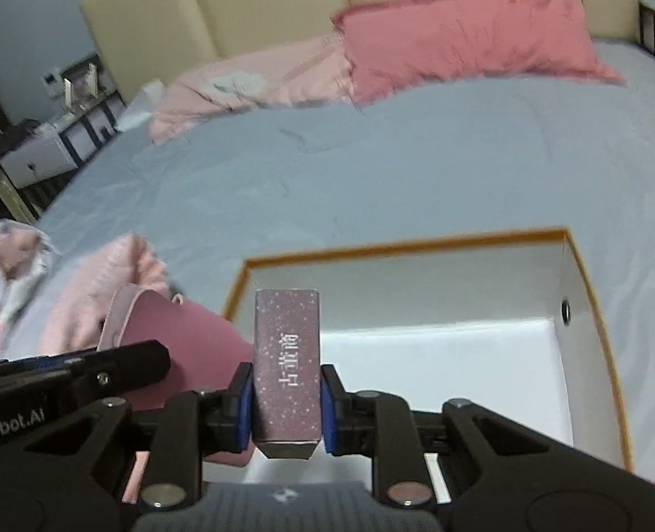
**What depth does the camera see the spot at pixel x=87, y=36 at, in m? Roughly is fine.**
1.31 meters

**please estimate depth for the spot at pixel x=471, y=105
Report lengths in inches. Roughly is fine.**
31 inches

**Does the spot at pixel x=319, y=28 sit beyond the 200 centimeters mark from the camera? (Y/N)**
N

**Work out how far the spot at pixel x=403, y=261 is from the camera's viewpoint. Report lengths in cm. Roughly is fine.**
36 centimeters

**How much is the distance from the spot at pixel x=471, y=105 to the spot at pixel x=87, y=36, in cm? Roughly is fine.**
149 centimeters

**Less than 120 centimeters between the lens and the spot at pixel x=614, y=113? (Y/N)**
Y

